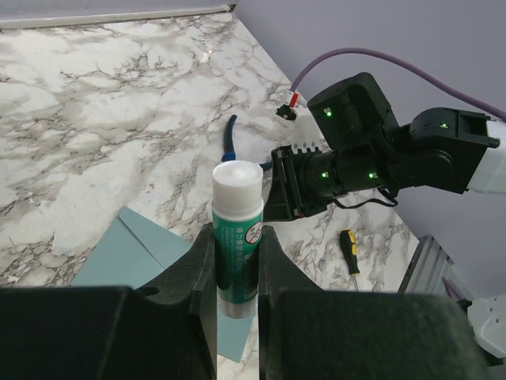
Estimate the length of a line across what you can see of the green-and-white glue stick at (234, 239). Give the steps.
Actual size ≈ 1.7 cm
Opposite edges: (216, 239), (259, 239)
Size in the image = 259 − 216 = 43 px
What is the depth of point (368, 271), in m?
0.589
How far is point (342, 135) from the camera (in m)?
0.328
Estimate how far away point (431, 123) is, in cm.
29.6
